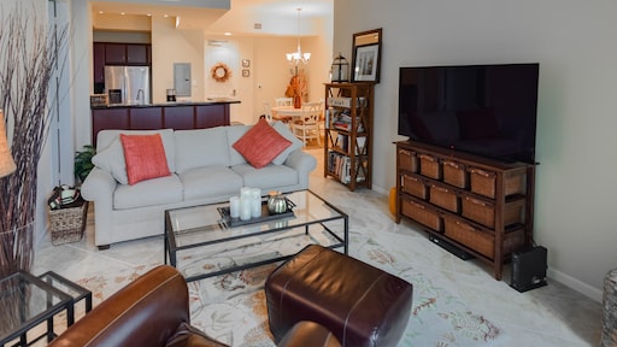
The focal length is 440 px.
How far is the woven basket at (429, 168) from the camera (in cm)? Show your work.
Edges: (429, 155), (430, 178)
Physical size: about 19.0 cm
Apparent size = sqrt((430 - 429)^2 + (178 - 155)^2) = 23 px
Depth = focal length * physical size / apparent size = 440 * 19.0 / 23 = 363.5 cm
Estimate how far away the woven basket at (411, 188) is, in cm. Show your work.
Edges: (400, 181), (426, 191)
Physical size: about 25.1 cm
Apparent size = sqrt((426 - 400)^2 + (191 - 181)^2) = 28 px
Depth = focal length * physical size / apparent size = 440 * 25.1 / 28 = 394.4 cm
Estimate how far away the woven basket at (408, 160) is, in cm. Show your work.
Edges: (407, 150), (407, 171)
Physical size: about 19.2 cm
Apparent size = 171 - 150 = 21 px
Depth = focal length * physical size / apparent size = 440 * 19.2 / 21 = 402.3 cm
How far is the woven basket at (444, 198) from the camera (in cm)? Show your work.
Edges: (429, 192), (459, 203)
Physical size: about 25.5 cm
Apparent size = sqrt((459 - 429)^2 + (203 - 192)^2) = 32 px
Depth = focal length * physical size / apparent size = 440 * 25.5 / 32 = 350.6 cm
